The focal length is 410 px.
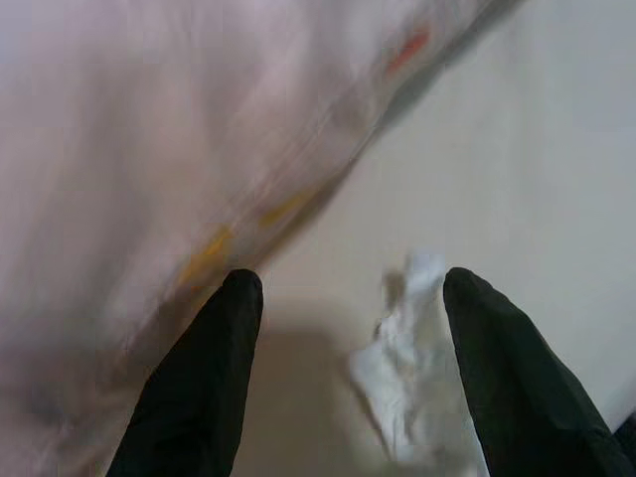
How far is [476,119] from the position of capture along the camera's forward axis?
16.3 cm

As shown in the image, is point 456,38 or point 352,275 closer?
point 352,275

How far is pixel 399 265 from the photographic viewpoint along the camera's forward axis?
0.139 metres

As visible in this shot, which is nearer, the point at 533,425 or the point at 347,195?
the point at 533,425

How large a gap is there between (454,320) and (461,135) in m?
0.090

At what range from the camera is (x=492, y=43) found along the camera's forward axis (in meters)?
0.177

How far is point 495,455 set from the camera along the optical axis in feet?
0.234

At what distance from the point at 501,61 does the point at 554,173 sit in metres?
0.057

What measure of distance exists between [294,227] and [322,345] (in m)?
0.041

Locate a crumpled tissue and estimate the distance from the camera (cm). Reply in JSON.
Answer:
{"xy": [412, 383], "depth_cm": 12.5}

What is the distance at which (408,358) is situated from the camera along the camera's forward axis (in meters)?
0.127

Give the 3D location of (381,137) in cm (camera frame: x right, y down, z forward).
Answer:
(2.3, -3.9, 15.6)

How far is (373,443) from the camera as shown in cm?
12.2

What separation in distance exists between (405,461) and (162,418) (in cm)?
8.7

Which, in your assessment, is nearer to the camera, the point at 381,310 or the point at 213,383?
the point at 213,383

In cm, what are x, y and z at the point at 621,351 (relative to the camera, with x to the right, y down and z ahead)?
(9.8, 3.6, 13.0)

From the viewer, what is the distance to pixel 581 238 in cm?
14.3

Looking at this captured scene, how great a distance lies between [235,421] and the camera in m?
0.073
